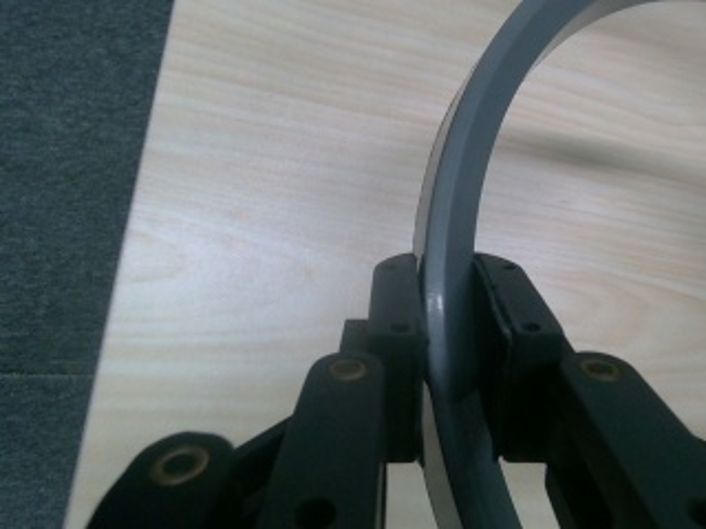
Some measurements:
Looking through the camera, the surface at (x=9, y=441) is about 737 millimeters away.
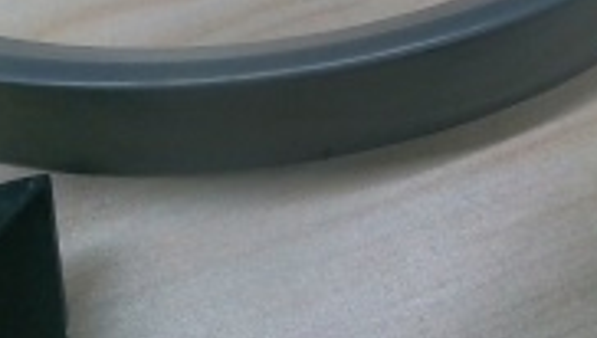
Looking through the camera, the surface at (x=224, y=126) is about 101 millimeters away.
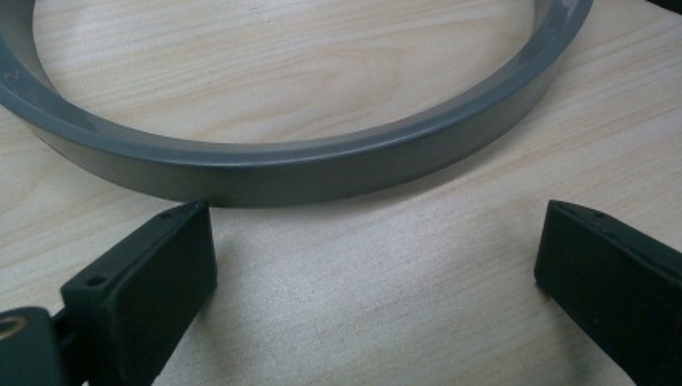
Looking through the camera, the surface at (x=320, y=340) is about 90 millimeters away.
